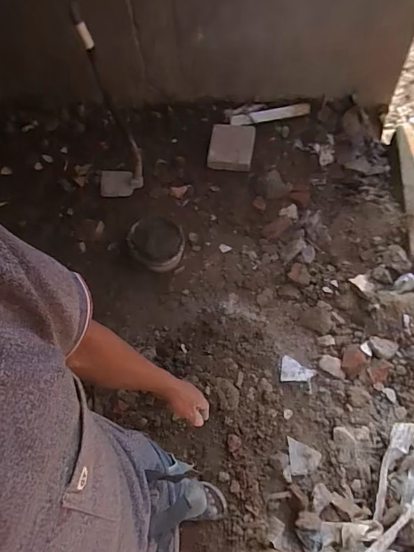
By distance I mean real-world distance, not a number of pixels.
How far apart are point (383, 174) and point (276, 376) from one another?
1.025 m

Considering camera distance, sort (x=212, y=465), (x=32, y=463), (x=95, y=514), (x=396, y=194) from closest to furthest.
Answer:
(x=32, y=463), (x=95, y=514), (x=212, y=465), (x=396, y=194)

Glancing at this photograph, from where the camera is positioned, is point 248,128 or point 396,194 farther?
point 248,128

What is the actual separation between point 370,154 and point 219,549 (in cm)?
169.8

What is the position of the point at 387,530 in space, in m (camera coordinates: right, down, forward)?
(0.521, 0.748, 1.108)

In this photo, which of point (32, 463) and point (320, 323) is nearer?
point (32, 463)

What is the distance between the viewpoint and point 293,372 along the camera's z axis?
137.4 cm

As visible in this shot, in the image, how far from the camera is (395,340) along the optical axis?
1391 millimetres

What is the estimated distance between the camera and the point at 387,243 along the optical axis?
154.0 cm

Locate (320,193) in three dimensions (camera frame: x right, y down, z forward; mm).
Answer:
(481, -347, 1782)

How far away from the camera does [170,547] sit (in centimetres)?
48.1

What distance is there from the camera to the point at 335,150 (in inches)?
72.57

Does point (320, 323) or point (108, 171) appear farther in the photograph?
point (108, 171)

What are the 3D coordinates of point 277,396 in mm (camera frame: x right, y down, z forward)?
(240, 427, 1334)

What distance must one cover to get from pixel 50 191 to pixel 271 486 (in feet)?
5.239

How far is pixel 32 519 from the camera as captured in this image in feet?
0.691

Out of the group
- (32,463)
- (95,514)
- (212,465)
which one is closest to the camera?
(32,463)

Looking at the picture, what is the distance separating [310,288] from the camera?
1.516 m

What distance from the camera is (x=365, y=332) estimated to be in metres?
1.424

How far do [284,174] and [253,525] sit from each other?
1434 mm

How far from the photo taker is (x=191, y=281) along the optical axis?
1.541 meters

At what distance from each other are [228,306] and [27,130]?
1.520 m

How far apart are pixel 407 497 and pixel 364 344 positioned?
1.609 ft
